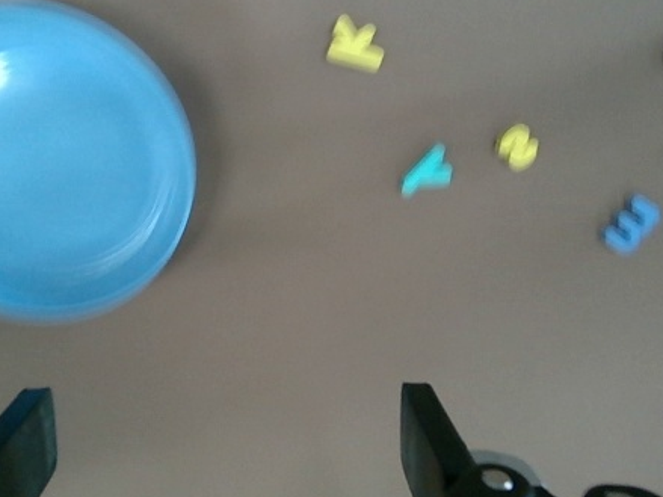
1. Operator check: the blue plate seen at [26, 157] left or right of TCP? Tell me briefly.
Hmm, left.
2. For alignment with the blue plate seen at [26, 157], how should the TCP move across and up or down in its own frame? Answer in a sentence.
It's 141 mm left and 56 mm up.
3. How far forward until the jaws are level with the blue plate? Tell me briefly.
207 mm in the pointing direction.
